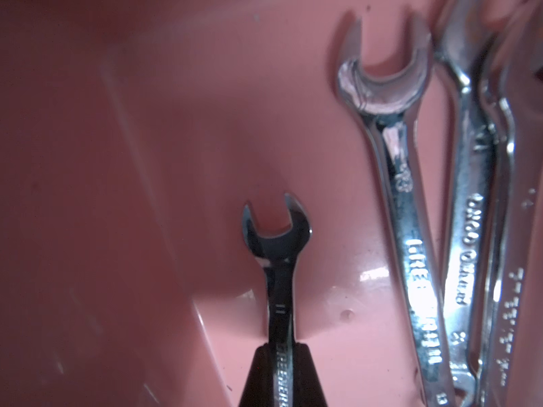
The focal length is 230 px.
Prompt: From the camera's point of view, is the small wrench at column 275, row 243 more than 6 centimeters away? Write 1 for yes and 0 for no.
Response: 1

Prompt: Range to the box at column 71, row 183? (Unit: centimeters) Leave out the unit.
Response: 6.5

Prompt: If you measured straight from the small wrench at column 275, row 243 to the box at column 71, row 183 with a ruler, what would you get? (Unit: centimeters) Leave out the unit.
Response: 6.0

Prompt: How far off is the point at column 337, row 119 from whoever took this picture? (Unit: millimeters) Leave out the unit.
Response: 68

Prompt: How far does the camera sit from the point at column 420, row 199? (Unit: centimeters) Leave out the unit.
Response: 6.9

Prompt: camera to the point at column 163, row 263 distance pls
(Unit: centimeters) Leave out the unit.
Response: 8.9

